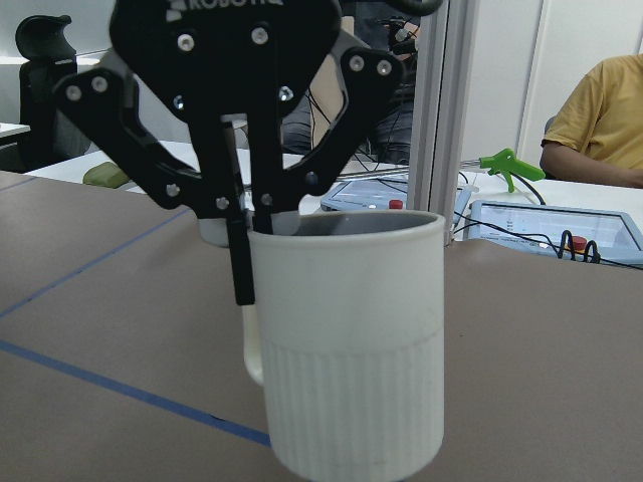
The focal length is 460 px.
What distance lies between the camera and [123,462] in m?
0.335

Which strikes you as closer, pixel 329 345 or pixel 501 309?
pixel 329 345

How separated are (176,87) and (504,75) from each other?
2381mm

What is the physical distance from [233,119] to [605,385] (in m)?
0.395

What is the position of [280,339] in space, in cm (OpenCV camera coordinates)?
(-1.8, 4.2, 19.5)

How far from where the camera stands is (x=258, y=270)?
196mm

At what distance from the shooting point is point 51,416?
1.229 feet

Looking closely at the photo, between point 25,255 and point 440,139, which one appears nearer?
point 440,139

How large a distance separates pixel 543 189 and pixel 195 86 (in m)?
1.139

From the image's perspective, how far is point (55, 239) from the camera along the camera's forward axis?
0.682m

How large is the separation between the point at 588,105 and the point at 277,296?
4.950 feet

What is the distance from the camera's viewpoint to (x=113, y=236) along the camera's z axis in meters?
0.687

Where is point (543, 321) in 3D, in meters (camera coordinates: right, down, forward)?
(0.231, 0.086, 0.486)

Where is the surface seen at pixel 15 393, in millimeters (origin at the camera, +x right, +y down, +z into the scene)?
(-265, 132, 398)

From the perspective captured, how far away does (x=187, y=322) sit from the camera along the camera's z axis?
1.605ft

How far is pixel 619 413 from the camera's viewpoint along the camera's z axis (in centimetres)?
37.3

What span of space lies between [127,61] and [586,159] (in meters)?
1.449

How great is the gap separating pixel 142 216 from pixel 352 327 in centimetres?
65.8

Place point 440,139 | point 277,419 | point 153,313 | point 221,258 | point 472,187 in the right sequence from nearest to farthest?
point 277,419 → point 153,313 → point 440,139 → point 221,258 → point 472,187

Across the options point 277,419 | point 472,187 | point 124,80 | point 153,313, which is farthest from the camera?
point 472,187

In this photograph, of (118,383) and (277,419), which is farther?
(118,383)

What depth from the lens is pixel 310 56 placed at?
178 millimetres

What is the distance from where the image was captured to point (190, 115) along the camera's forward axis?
7.15 inches
